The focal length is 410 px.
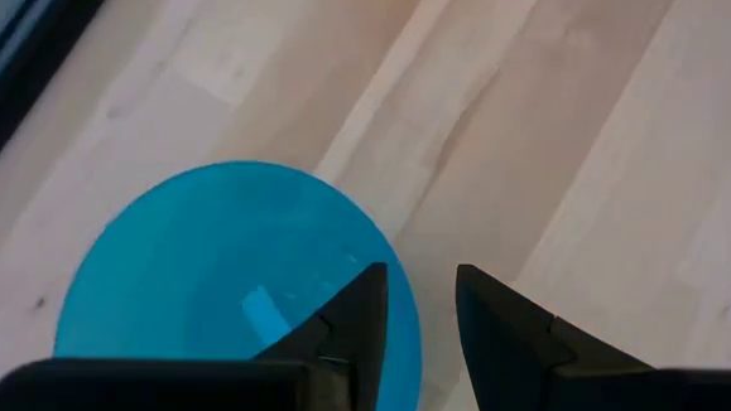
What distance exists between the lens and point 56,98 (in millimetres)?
207

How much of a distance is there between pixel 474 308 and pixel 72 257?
185 mm

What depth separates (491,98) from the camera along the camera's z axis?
16.9 centimetres

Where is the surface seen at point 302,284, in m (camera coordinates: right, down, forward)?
(-0.024, 0.031, 0.159)

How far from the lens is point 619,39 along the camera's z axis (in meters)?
0.165

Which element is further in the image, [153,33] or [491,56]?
[153,33]

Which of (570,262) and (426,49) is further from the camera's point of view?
(426,49)

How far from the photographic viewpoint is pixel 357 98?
0.179 m

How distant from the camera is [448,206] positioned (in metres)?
0.164

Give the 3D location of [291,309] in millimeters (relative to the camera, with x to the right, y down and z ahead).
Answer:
(-28, 40, 158)

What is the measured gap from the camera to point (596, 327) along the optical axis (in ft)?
0.483

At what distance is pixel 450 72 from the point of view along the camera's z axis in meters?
0.175

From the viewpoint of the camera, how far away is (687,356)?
0.140 m

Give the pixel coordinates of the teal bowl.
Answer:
(215, 293)

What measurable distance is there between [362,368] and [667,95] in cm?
16.9

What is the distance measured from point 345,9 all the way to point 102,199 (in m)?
0.142

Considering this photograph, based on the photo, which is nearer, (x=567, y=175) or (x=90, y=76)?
(x=567, y=175)

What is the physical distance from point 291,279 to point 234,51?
0.367 ft
